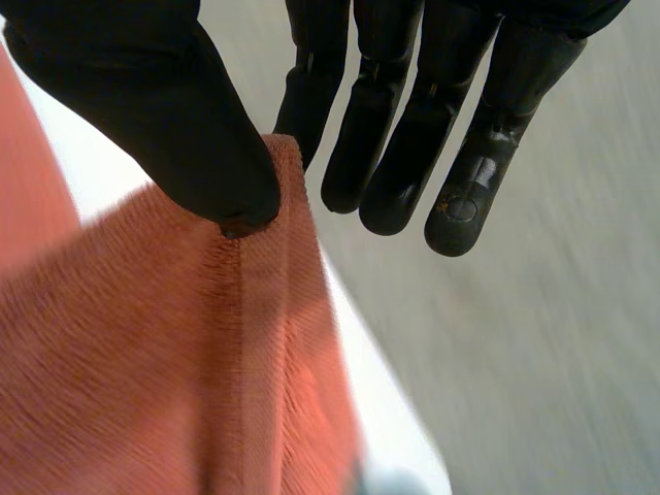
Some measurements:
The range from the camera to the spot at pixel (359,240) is 25.1in.
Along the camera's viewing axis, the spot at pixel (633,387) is 20.1in out.
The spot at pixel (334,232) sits 25.6in from the camera.
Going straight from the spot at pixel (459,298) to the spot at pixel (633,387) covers 9.3in.
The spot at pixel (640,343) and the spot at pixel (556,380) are 4.3in apart.
